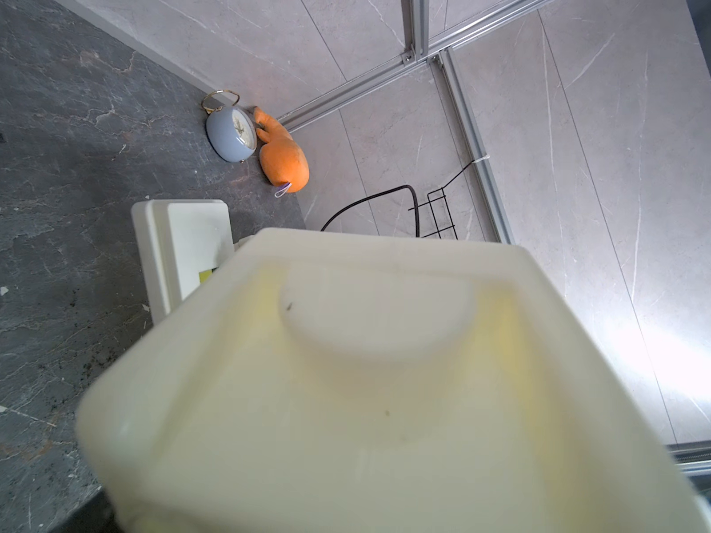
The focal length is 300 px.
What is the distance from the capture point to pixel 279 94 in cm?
69.9

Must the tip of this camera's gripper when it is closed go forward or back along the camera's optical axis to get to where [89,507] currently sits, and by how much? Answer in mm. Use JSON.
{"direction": "back", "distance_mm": 32}

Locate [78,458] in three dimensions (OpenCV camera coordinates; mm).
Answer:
(-217, 140, 232)

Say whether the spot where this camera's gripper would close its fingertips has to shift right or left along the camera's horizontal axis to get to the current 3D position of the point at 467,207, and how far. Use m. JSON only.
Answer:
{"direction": "right", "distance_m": 0.284}

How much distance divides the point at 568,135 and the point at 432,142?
30.0cm

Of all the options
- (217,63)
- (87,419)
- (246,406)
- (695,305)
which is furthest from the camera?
(695,305)

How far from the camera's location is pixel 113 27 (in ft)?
1.244

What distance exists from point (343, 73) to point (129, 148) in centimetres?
54.0

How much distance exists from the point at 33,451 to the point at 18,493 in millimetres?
23

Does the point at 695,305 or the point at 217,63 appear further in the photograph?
the point at 695,305

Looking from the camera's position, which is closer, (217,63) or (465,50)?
(217,63)

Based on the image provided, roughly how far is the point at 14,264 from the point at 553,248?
88.4 cm

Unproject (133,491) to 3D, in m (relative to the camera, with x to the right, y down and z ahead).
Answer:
(-0.049, 0.047, 0.066)

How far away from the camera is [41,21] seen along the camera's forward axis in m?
0.286

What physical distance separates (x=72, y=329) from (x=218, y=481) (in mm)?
274

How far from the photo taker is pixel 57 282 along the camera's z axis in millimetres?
246

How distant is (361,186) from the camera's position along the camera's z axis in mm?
822

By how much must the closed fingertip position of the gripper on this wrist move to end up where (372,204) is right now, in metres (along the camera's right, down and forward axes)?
(0.048, -0.209, 0.723)

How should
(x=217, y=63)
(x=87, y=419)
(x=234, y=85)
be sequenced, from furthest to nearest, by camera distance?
(x=234, y=85), (x=217, y=63), (x=87, y=419)

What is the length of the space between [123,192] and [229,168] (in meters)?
0.235

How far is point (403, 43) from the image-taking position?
68.7 centimetres

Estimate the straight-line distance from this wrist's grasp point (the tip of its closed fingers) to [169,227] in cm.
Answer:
19.6

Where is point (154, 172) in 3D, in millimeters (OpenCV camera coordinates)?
(-261, -115, 375)

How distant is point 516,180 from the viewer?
2.372ft

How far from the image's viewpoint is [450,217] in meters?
0.772

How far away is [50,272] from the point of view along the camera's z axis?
0.798ft
